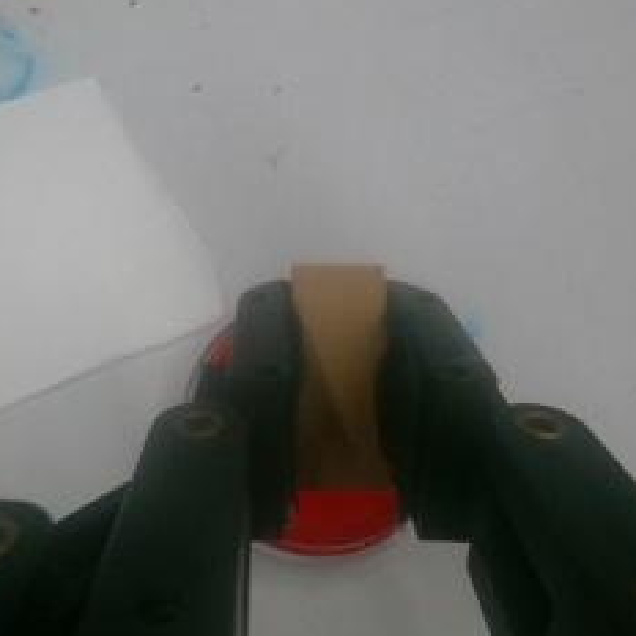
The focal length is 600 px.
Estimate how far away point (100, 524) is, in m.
0.068
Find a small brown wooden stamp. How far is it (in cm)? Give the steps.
Position in the image: (338, 357)
Edge pixels: (338, 266), (341, 485)
Span in the image = √((341 - 338)² + (485 - 266)²) = 219 px
Physical span ≈ 3.6 cm
Distance = focal length × physical span / span in the image = 600 × 3.6 / 219 = 9.9 cm
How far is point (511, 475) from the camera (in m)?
0.066
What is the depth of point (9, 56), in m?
0.225
